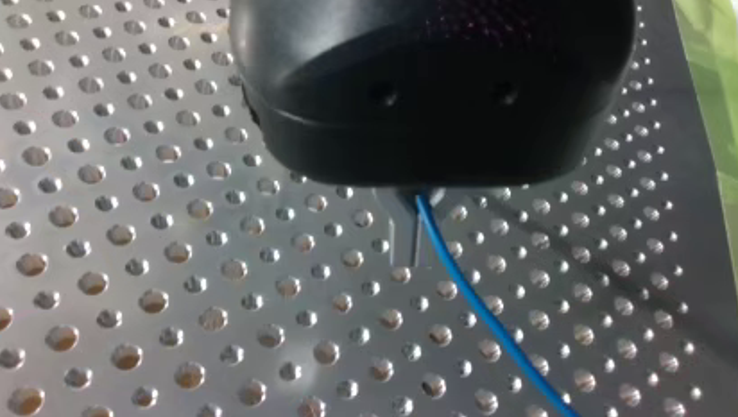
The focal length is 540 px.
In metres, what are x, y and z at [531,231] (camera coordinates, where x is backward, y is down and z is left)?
(-0.245, 0.011, -0.073)

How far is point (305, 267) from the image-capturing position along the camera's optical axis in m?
0.204

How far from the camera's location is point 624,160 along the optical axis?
290 mm

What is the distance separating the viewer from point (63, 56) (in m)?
0.228

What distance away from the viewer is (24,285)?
174mm

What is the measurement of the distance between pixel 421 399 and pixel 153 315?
95 mm

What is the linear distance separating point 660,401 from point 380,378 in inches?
4.56

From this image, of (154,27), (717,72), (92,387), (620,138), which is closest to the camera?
(92,387)

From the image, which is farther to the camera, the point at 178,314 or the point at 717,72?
the point at 717,72

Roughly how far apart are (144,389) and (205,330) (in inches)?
1.00

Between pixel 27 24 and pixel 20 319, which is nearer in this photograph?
pixel 20 319

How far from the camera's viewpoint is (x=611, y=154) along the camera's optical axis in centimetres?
28.9

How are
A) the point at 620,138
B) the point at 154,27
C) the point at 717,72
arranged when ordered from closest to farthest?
the point at 154,27
the point at 620,138
the point at 717,72

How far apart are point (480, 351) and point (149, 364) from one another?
117 millimetres

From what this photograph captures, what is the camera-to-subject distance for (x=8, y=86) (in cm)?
21.3

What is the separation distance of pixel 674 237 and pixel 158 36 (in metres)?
0.263

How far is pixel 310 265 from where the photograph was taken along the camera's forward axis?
0.206 m

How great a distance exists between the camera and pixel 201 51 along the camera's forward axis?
0.822 feet

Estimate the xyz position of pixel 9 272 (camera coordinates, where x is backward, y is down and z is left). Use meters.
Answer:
(-0.175, 0.021, 0.115)

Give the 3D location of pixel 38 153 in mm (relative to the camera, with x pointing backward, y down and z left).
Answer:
(-202, -20, 121)

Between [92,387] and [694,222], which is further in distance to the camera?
[694,222]

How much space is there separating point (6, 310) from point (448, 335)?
0.148 metres

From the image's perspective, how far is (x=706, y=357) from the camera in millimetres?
233
